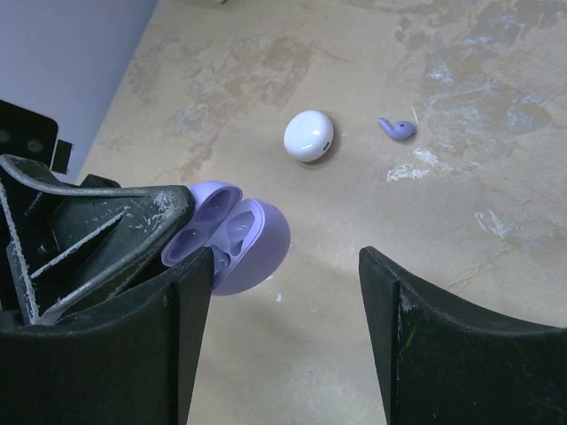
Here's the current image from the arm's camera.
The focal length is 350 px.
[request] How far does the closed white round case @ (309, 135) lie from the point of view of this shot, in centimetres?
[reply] 31.7 centimetres
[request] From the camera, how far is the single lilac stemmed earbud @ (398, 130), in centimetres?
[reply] 28.1 centimetres
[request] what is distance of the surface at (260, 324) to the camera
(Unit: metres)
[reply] 0.322 metres
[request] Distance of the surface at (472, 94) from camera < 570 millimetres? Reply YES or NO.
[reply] YES
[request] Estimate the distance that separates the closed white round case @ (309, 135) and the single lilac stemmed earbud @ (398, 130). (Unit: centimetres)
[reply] 7.9 centimetres
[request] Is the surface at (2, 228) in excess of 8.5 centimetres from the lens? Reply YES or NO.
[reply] YES
